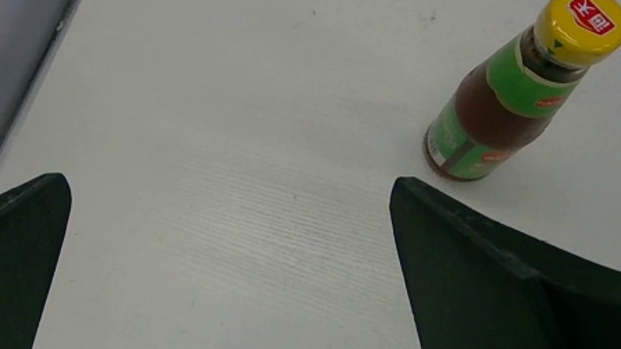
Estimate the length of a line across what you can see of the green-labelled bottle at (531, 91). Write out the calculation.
Physical span: about 4.0 cm
Edges: (494, 54), (553, 113)
Span in pixels = sqrt((553 - 494)^2 + (113 - 54)^2) = 83 px
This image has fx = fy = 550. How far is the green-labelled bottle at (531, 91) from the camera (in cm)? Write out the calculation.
Depth = focal length * physical span / span in pixels = 550 * 4.0 / 83 = 26.5 cm
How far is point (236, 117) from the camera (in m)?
0.415
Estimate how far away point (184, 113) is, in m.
0.420
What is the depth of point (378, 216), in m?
0.383
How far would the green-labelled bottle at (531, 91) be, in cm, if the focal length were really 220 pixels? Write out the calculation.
Depth = focal length * physical span / span in pixels = 220 * 4.0 / 83 = 10.6 cm
